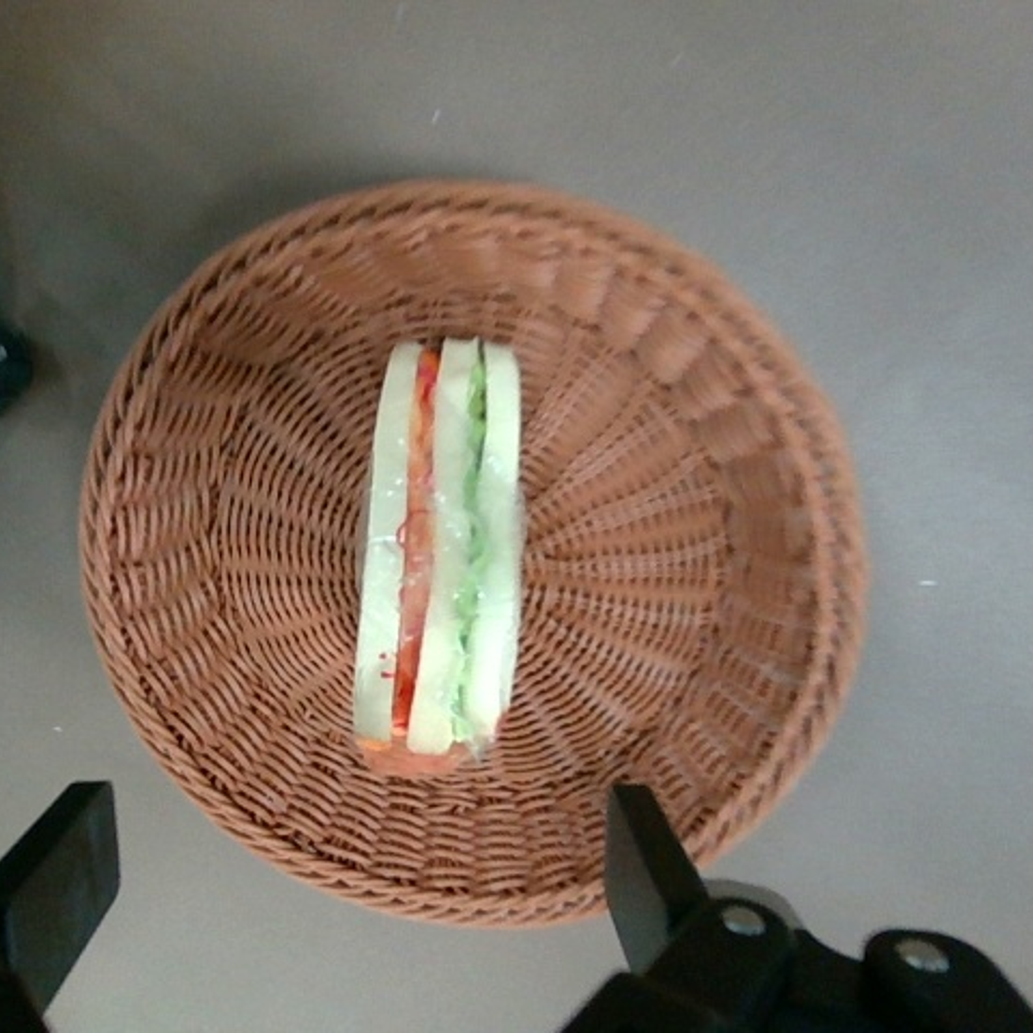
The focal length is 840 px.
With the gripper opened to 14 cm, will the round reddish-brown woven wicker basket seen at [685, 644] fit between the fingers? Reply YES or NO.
NO
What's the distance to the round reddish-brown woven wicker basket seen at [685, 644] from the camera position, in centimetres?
Around 34.3 cm.
